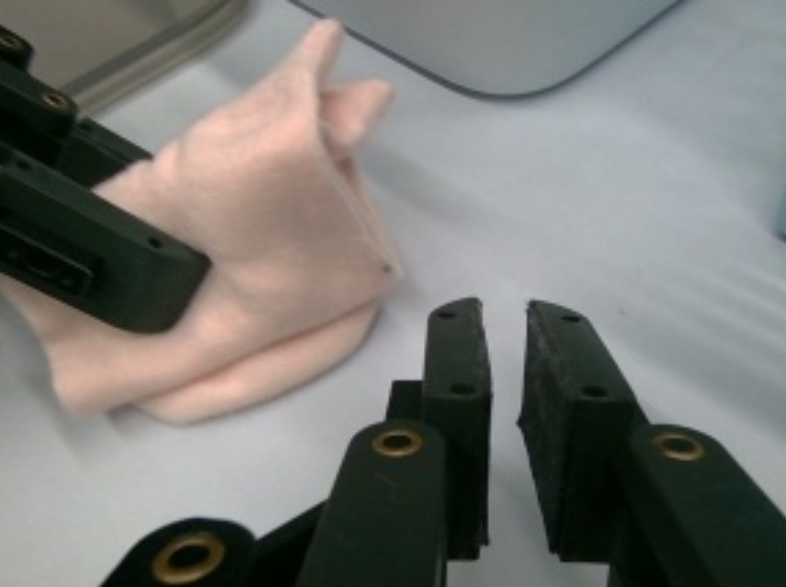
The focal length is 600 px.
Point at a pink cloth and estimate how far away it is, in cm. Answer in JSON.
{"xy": [246, 188], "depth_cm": 11.1}
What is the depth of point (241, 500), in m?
0.128
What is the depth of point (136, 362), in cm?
13.2
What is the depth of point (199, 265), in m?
0.123
